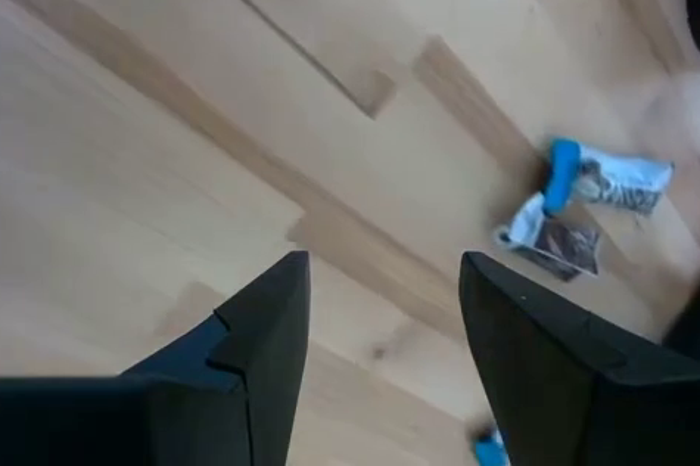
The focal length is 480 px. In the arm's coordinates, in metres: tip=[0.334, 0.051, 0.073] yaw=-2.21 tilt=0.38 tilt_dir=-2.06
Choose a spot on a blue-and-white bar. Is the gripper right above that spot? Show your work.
Blue-and-white bar: at (621, 180)
Where the gripper would land: (301, 185)
Gap right in the picture ≈ 0.163 m
Gap up in the picture ≈ -0.013 m
Picture right, in the arm's axes = (cos(yaw), sin(yaw)) = (cos(-2.21), sin(-2.21)) = (-0.597, -0.803)
Picture up, in the arm's axes = (-sin(yaw), cos(yaw)) = (0.803, -0.597)
Move = gap right · picture right + gap up · picture up = 0.163 · (-0.597, -0.803) + (-0.013) · (0.803, -0.597) = (-0.108, -0.123) m
New position = tip + move = (0.334, 0.051) + (-0.108, -0.123) = (0.226, -0.072) m
Distance to move = √((-0.108)² + (-0.123)²) = 0.164 m
Lined up (within 0.02 m)? 0.164 ≥ 0.02, so no
